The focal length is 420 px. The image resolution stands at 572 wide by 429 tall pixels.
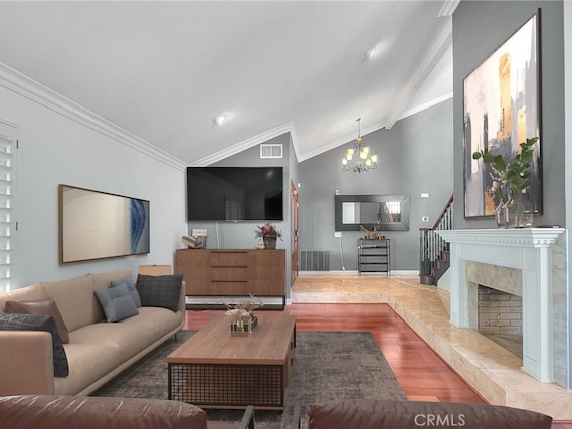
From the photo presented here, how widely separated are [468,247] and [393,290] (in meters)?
3.37

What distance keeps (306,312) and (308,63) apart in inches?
148

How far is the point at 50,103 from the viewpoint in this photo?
3702 mm

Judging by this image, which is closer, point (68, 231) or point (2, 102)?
point (2, 102)

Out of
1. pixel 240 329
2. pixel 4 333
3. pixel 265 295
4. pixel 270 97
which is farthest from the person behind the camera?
pixel 265 295

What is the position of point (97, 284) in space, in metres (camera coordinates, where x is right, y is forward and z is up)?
(-1.86, 4.16, -0.69)

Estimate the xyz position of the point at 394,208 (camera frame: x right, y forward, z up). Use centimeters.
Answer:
(266, 1027, 15)

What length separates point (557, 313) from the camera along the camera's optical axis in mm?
2911

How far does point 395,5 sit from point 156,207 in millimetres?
4113

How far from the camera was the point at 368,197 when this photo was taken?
10.3 meters

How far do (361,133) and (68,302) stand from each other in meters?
8.17

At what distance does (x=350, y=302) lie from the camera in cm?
747

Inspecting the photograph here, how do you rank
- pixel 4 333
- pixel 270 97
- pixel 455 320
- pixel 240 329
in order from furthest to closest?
pixel 270 97, pixel 455 320, pixel 240 329, pixel 4 333

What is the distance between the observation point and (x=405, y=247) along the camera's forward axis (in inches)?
403

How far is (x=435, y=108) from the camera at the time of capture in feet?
33.6

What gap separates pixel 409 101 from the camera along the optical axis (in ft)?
27.7

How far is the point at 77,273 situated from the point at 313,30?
3.40 meters

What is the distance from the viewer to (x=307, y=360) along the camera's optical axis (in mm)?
4185

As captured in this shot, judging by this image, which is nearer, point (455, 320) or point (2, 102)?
point (2, 102)

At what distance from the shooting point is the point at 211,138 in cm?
653

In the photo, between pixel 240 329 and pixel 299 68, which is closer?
pixel 240 329

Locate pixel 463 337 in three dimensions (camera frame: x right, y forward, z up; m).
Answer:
(1.79, 4.22, -1.24)

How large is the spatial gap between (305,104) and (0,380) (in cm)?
533
